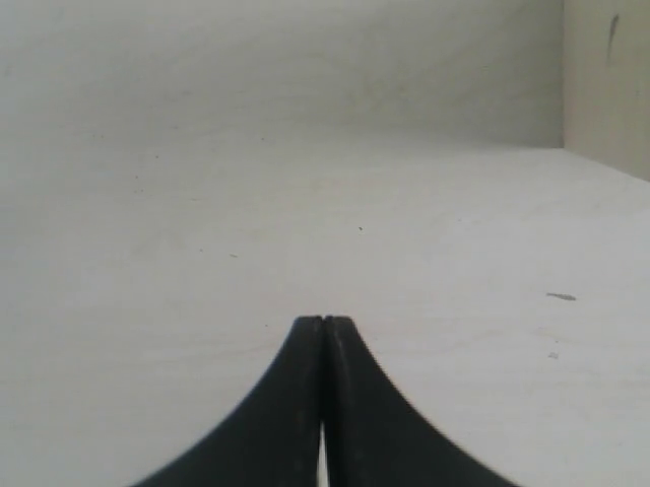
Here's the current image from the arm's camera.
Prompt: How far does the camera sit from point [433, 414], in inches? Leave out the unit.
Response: 10.7

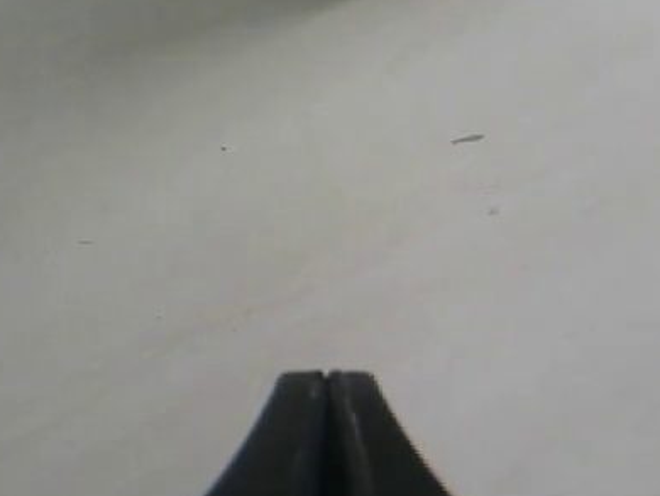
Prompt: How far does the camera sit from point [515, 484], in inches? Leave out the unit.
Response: 14.2

